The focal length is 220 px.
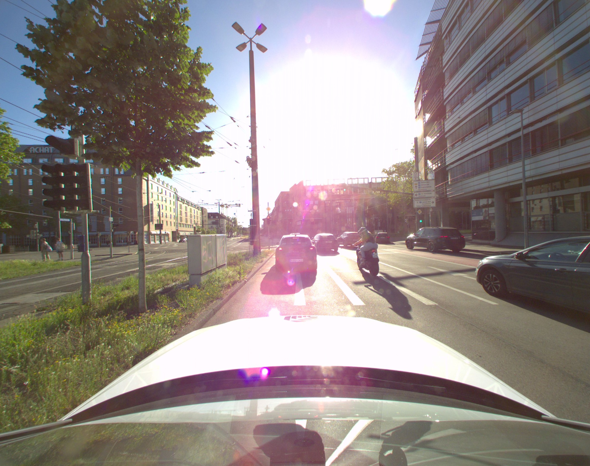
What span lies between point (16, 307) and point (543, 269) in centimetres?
1192

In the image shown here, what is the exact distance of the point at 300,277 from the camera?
7579 mm

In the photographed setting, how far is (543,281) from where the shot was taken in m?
4.08

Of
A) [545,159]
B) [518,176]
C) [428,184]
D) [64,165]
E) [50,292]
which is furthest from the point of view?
[428,184]

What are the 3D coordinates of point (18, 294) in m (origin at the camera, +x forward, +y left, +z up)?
(7.11, 9.03, -1.99)

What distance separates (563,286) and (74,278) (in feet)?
50.5

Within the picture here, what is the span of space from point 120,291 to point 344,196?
249 ft

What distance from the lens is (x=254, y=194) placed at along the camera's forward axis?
14.2 m

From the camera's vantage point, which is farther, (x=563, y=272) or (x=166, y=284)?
(x=166, y=284)

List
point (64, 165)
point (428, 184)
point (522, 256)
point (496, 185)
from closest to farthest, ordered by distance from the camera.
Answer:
point (522, 256)
point (64, 165)
point (496, 185)
point (428, 184)

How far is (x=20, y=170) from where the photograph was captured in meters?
59.9

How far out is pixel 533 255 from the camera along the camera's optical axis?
14.2 feet

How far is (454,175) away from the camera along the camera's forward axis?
21.1 m

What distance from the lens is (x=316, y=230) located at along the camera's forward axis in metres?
77.9

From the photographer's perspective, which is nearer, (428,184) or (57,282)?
(57,282)

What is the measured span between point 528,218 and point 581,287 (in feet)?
53.6

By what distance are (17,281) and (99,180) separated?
6941 centimetres

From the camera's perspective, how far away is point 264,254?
48.2ft

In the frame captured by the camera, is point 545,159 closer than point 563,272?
No

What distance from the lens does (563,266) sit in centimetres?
379

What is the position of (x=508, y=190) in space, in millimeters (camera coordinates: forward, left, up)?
(16635, -15750, 3059)

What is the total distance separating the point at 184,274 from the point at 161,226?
6927cm

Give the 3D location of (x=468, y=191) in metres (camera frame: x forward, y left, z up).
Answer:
(18.99, -14.60, 3.46)
